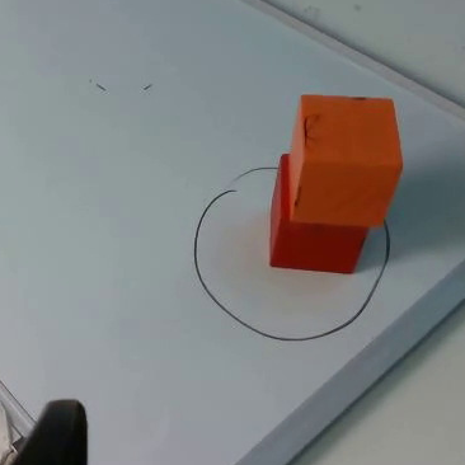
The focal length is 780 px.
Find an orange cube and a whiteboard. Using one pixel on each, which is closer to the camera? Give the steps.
Orange cube: pixel (346, 148), depth: about 40.5 cm
Whiteboard: pixel (22, 103), depth: about 60.1 cm
Depths: 40.5 < 60.1
Closer to the camera: orange cube
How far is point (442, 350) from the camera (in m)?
0.449
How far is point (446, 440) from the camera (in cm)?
41.4
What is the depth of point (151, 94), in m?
0.599
